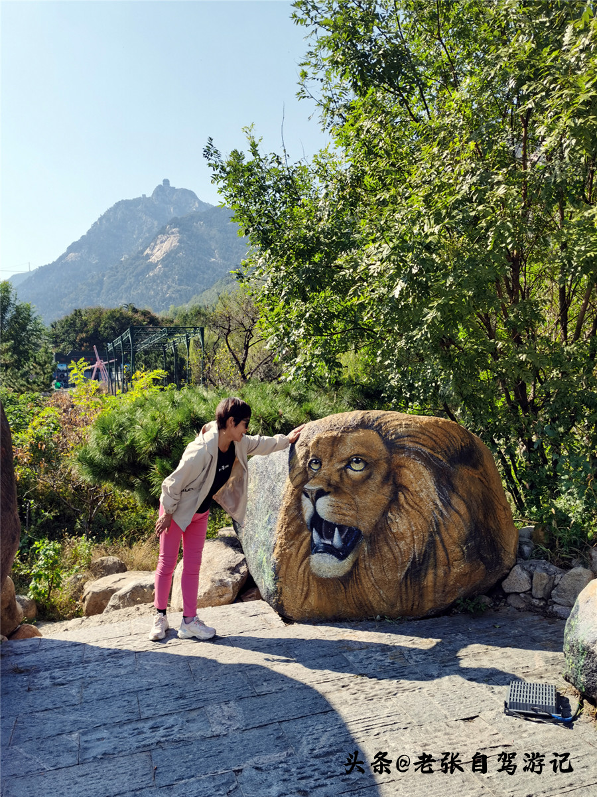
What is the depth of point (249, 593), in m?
4.660
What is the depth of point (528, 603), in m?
4.281
